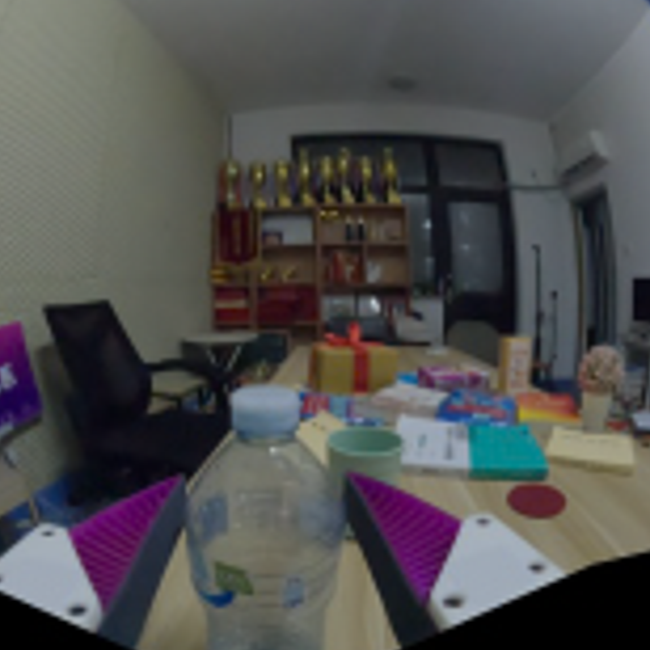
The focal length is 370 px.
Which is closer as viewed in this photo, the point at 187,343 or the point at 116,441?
the point at 116,441

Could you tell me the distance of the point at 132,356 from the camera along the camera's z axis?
4.959 feet

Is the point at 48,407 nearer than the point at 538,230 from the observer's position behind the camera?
Yes

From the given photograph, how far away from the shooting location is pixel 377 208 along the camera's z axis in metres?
3.310

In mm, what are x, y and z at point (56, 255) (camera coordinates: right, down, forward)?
(-1242, -346, 1379)

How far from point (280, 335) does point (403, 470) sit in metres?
2.691

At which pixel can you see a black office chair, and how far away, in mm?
(111, 365), 1416 mm

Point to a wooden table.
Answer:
(597, 542)

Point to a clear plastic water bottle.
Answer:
(263,550)

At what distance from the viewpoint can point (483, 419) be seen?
66.6 cm

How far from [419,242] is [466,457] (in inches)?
127.40

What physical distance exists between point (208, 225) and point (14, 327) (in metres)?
2.238

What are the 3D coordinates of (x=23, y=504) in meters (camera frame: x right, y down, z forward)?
(-0.978, 0.606, 0.799)

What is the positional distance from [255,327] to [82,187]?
80.40 inches

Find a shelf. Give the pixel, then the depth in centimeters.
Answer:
(322,255), 333.7 centimeters

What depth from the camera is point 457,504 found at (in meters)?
0.406

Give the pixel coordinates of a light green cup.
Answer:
(365,445)

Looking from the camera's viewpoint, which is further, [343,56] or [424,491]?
[343,56]

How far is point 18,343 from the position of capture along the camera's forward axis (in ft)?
3.671

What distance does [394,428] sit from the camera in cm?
65.5

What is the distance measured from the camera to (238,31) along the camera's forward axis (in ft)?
6.749

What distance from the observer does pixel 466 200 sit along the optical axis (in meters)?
3.456
